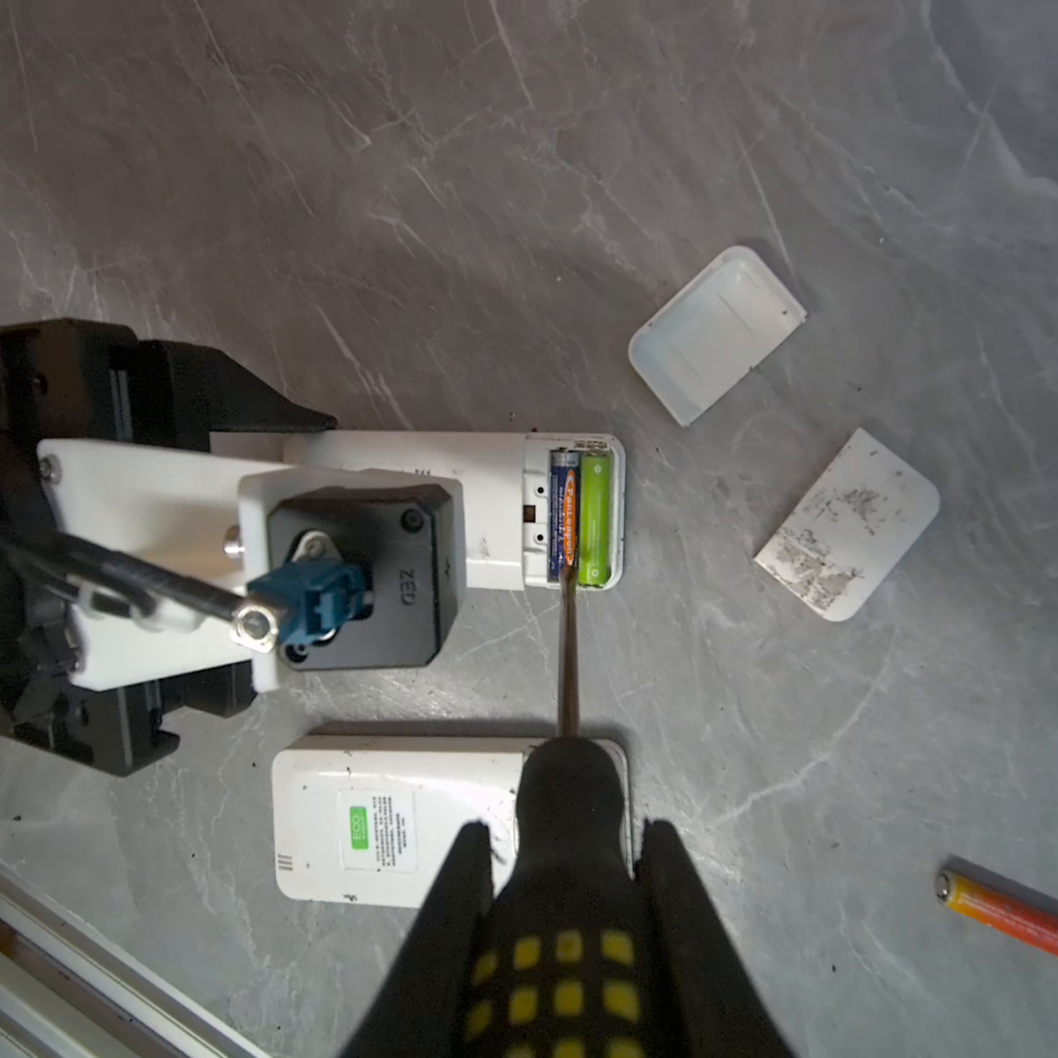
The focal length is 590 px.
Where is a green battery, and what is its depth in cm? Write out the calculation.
Position in the image: (594, 468)
Endpoints: (594, 585), (597, 455)
Size in pixels = √((597 − 594)² + (585 − 455)²) = 130 px
Physical size ≈ 4.3 cm
Depth = focal length × physical size ÷ size in pixels = 590 × 4.3 ÷ 130 = 19.5 cm
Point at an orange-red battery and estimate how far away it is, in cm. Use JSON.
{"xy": [970, 897], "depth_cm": 19.2}
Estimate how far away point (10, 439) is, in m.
0.136
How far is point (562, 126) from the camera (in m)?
0.230
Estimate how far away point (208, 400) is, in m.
0.162
